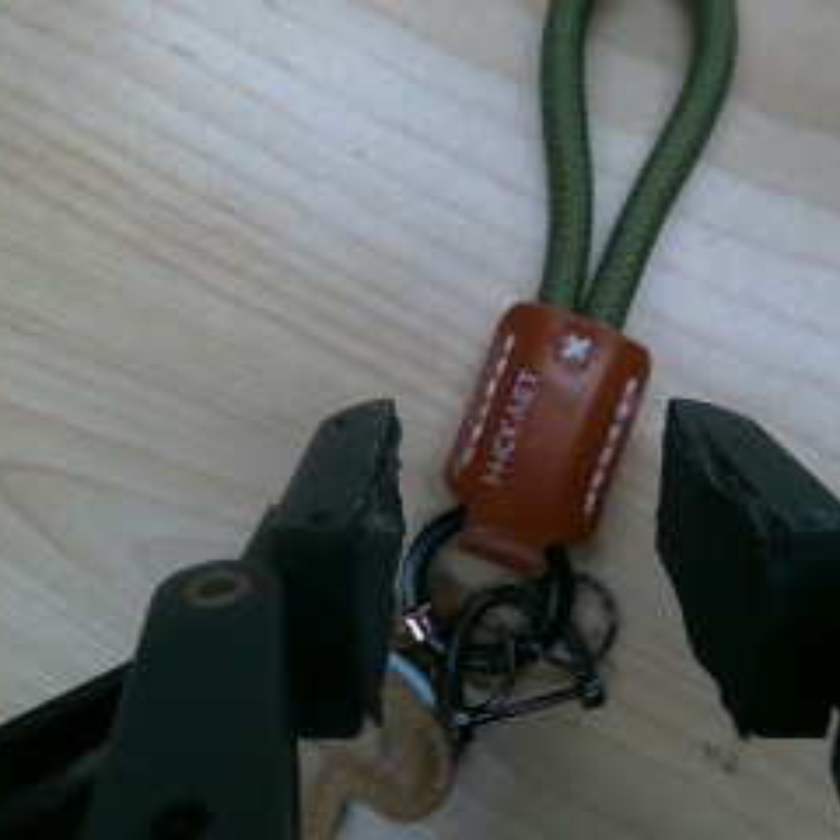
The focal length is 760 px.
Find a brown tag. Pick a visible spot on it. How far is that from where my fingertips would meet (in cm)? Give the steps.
Where the fingertips would meet: pixel (531, 463), depth ≈ 11.2 cm
Brown tag: pixel (558, 397), depth ≈ 11.4 cm
Ahead = object depth − fingertip depth = 11.4 − 11.2 = 0.2 cm
Right of the fingertips ≈ 0.4 cm
Down from the fingertips ≈ -1.0 cm
Distance = √(ahead² + right² + down²) = √(0.2² + 0.4² + (-1.0)²) = 1.1 cm
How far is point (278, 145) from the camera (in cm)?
13.0
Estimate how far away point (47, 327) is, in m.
0.133
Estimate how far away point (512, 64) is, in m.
0.127
